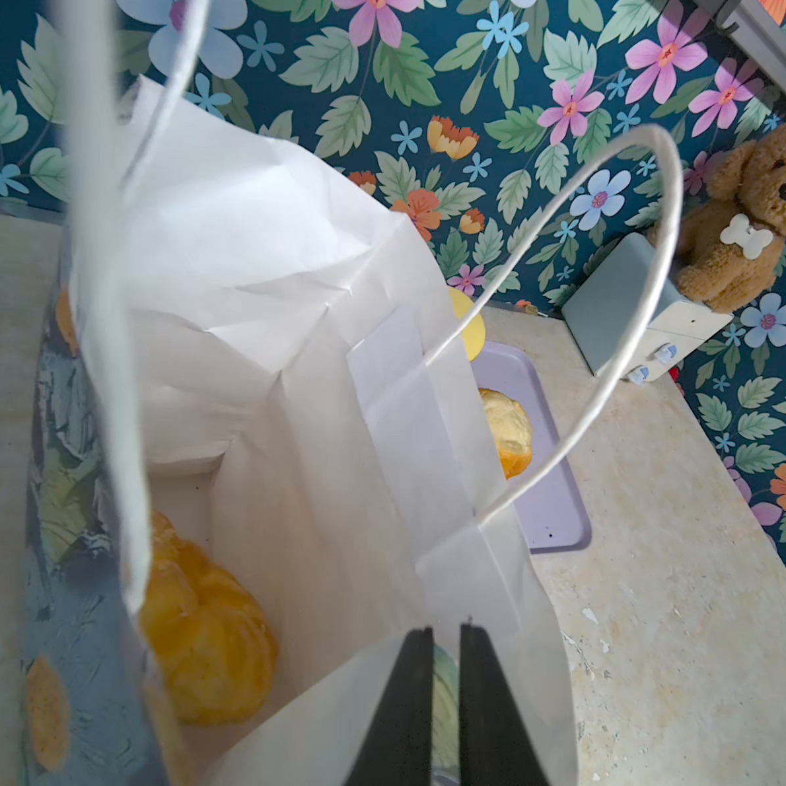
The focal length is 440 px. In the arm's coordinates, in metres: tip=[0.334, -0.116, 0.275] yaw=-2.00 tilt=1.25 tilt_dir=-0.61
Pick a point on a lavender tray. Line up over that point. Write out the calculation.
Lavender tray: at (551, 513)
Where the gripper would land: (247, 764)
Error right in the picture ≈ 0.264 m
Error up in the picture ≈ 0.222 m
Picture right, in the arm's axes = (cos(yaw), sin(yaw)) = (cos(-2.00), sin(-2.00)) = (-0.416, -0.909)
Picture up, in the arm's axes = (-sin(yaw), cos(yaw)) = (0.909, -0.416)
Move = error right · picture right + error up · picture up = 0.264 · (-0.416, -0.909) + 0.222 · (0.909, -0.416) = (0.092, -0.332) m
Goal = tip + move = (0.334, -0.116) + (0.092, -0.332) = (0.426, -0.448) m
Length of the move = √(0.092² + (-0.332)²) = 0.345 m
Lined up before moving (within 0.02 m)? 0.345 ≥ 0.02, so no
